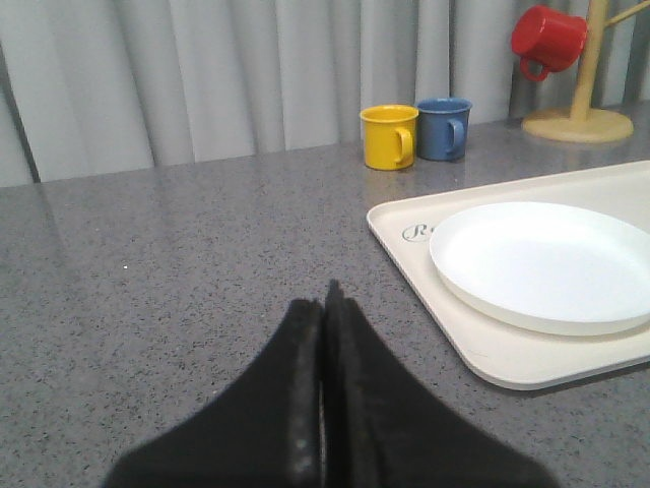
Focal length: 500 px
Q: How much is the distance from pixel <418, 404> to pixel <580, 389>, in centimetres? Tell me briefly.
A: Roughly 28.5 cm in a straight line.
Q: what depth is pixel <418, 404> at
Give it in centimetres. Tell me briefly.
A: Estimated at 7.2 cm.
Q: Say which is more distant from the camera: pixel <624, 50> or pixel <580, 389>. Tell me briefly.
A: Farther: pixel <624, 50>
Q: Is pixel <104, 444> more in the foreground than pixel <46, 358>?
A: yes
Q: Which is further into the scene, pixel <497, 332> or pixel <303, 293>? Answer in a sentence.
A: It would be pixel <303, 293>.
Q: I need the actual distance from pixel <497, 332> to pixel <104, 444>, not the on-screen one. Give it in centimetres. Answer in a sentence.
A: I'd say 26.4 cm.
